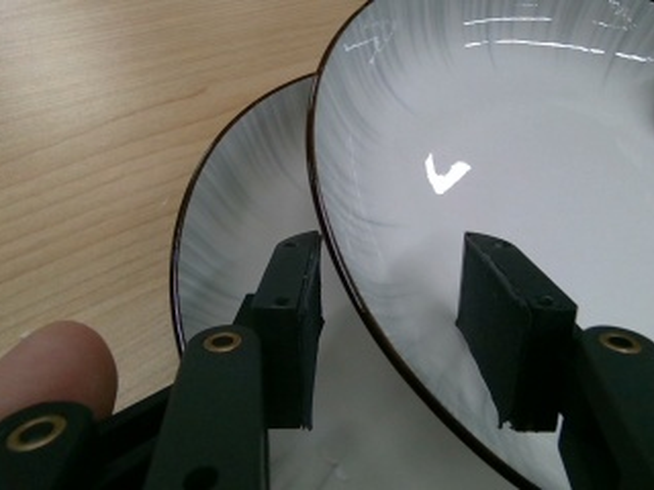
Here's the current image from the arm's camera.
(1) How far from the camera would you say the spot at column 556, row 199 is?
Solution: 14.4 cm
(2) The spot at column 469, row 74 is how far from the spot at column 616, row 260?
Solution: 8.1 cm
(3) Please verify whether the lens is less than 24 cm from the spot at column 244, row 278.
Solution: Yes
